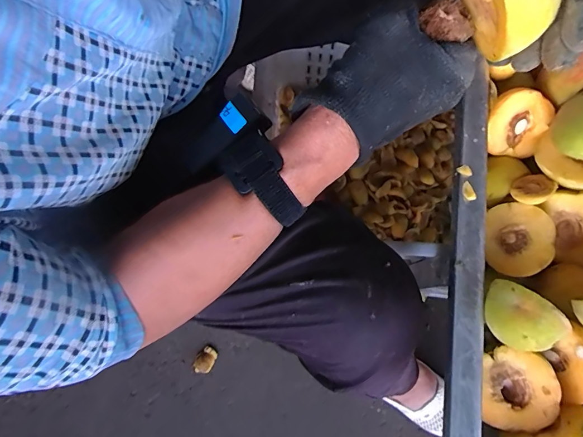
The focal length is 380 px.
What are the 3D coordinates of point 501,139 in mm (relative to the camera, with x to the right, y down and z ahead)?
(179, -67, 322)

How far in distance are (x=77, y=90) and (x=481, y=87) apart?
299 mm

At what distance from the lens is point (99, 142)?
0.242 m

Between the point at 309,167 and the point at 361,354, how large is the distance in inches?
6.15

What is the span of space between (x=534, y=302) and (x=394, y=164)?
0.461 metres

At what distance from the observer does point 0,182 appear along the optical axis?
18.1cm

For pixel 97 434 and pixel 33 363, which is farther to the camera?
pixel 97 434

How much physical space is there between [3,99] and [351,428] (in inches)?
28.18

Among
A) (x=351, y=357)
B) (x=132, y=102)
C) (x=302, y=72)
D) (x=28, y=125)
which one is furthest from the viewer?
(x=302, y=72)

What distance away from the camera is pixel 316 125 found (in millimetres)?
248

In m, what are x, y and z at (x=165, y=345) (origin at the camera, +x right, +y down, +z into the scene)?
(-0.234, 0.237, 0.722)

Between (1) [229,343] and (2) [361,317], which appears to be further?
(1) [229,343]

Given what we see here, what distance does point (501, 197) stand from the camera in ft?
1.062

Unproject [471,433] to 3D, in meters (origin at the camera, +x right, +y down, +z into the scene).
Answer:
(0.127, 0.151, 0.266)

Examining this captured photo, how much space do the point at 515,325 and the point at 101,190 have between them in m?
0.300

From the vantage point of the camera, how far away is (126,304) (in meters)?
0.238

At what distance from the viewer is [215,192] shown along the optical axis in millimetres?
251

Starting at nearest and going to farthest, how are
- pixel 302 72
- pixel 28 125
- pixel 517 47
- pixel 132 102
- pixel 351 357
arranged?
pixel 28 125, pixel 517 47, pixel 132 102, pixel 351 357, pixel 302 72

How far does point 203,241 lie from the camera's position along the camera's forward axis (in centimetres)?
24.4

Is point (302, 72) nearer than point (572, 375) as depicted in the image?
No

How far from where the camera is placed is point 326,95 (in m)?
0.240

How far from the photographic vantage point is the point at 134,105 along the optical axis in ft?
0.908

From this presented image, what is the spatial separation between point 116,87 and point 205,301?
15.6 centimetres
